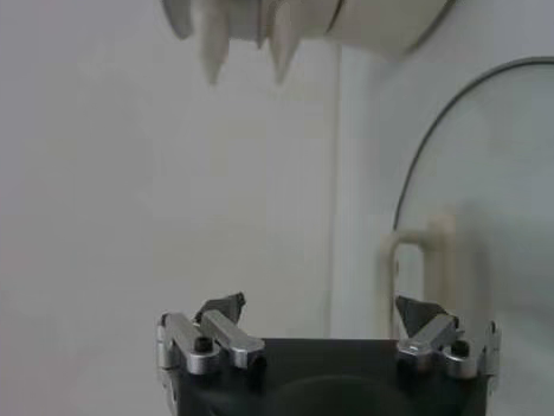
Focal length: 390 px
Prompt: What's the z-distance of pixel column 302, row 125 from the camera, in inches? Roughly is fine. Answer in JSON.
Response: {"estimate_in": 24}

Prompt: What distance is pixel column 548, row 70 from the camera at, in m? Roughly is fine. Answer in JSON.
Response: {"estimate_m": 0.18}

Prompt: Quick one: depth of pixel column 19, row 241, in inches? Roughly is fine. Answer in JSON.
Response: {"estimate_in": 23}

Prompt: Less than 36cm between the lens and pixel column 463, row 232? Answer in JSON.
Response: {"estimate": true}

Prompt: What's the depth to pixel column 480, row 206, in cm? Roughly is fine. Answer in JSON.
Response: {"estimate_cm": 22}

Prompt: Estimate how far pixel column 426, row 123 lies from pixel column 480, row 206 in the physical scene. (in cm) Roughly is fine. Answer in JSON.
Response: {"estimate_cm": 8}

